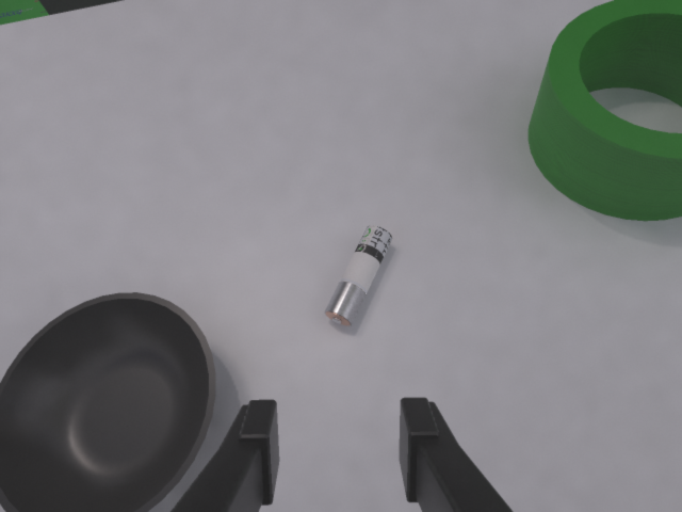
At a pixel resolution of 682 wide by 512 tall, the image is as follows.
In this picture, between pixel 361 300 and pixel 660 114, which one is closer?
pixel 361 300

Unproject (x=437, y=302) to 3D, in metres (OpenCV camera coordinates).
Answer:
(0.046, 0.022, 0.239)

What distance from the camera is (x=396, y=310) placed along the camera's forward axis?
0.240 m

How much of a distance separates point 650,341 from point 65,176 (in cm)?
33.1

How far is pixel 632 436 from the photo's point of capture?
202 millimetres

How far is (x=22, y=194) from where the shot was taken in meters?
0.305

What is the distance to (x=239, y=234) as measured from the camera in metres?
0.272

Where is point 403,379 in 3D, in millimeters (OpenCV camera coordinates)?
(28, 55, 224)

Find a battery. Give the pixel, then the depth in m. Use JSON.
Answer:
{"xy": [358, 275], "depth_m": 0.235}

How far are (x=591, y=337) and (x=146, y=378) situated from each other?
8.10 inches

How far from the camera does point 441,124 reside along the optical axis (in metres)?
0.290

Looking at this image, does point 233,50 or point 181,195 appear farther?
point 233,50

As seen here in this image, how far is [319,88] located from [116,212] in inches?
5.70

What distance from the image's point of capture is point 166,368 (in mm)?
237

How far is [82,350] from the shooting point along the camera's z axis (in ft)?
0.780

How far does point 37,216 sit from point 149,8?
0.613ft

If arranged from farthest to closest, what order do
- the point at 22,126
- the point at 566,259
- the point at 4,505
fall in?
the point at 22,126, the point at 566,259, the point at 4,505

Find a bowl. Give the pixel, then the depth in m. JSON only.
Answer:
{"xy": [104, 408], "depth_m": 0.231}

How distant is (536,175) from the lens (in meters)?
0.265
